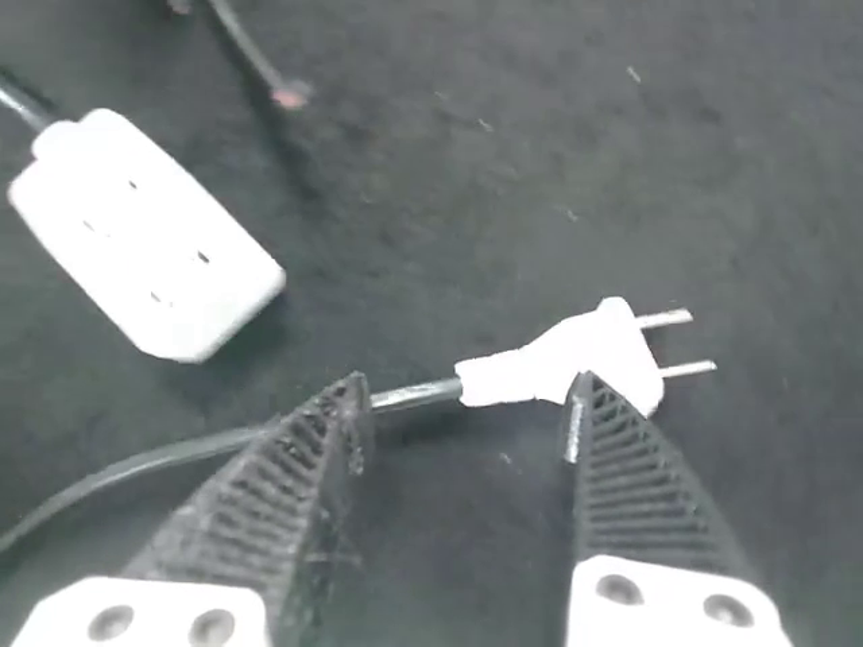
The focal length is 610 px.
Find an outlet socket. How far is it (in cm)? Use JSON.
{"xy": [143, 268], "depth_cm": 12.3}
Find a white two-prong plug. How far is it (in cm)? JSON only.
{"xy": [575, 364], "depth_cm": 13.3}
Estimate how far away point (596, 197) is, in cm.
14.3
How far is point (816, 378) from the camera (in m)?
0.140
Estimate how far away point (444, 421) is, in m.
0.138
